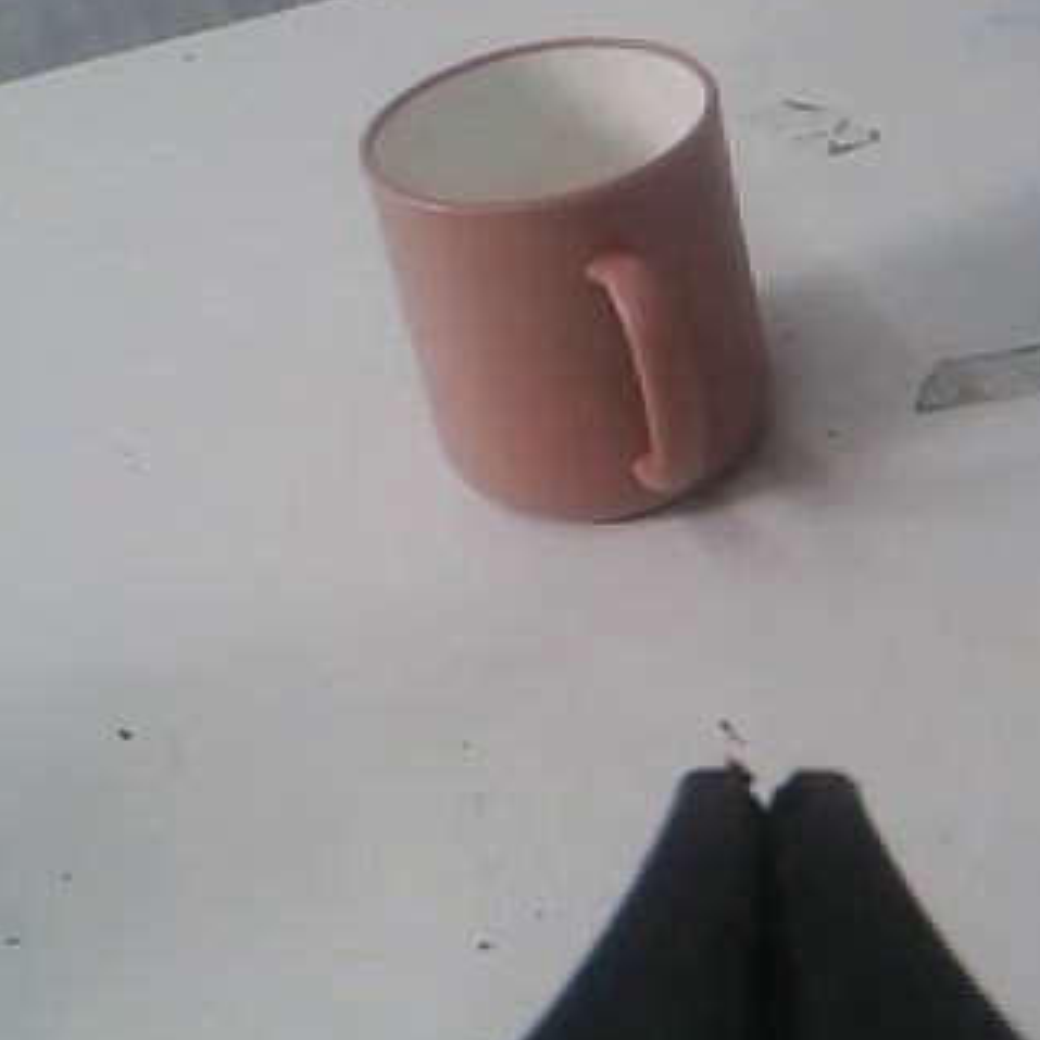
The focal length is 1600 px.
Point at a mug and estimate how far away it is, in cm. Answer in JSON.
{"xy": [568, 282], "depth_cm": 33.5}
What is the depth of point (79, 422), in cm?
44.7
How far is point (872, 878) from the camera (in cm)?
9.9
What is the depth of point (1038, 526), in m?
0.362
